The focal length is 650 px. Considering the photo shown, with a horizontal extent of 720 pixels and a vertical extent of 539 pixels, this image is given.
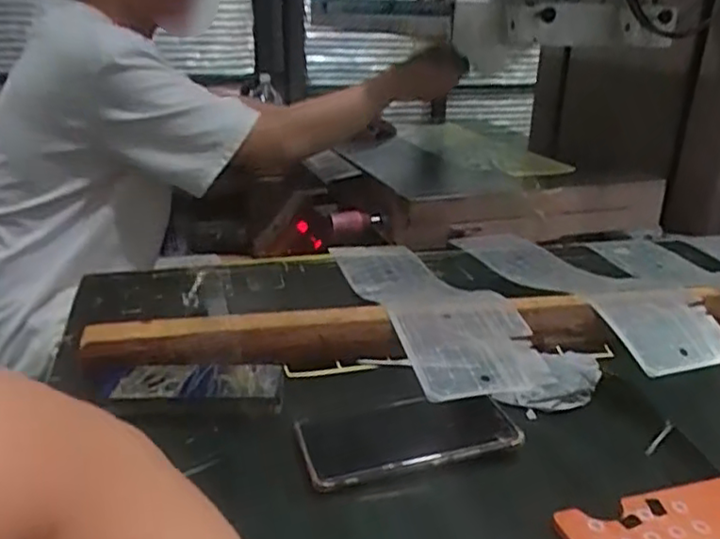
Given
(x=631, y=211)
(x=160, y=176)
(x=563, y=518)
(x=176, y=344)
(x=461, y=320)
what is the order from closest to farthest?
(x=563, y=518) → (x=176, y=344) → (x=461, y=320) → (x=160, y=176) → (x=631, y=211)

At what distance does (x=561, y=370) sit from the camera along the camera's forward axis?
57.1cm

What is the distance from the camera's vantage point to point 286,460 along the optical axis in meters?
0.486

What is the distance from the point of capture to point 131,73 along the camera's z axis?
3.156 feet

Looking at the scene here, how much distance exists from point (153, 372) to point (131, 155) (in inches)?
23.41

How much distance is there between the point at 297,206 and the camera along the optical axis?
1.979 meters

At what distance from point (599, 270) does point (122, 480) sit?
716 millimetres

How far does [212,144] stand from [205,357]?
56.0 cm

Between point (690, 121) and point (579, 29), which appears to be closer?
point (579, 29)

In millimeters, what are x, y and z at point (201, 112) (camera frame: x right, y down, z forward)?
(-248, -245, 1017)

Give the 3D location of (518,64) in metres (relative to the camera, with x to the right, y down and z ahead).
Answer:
(0.515, -0.665, 2.114)

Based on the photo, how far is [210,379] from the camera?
54.8cm

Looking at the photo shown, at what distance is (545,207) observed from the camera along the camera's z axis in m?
1.121

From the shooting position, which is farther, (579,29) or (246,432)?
(579,29)

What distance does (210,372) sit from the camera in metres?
0.556

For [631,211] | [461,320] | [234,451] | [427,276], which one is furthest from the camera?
[631,211]

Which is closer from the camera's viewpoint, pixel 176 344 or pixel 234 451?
pixel 234 451

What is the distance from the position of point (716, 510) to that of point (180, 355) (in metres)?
0.431

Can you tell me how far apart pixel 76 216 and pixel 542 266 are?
28.86 inches

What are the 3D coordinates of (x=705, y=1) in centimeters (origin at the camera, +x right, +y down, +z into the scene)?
(61.2, -47.5, 115.4)

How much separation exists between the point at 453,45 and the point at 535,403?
654 mm

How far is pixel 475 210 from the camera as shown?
1.079 meters

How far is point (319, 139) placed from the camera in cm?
122.5
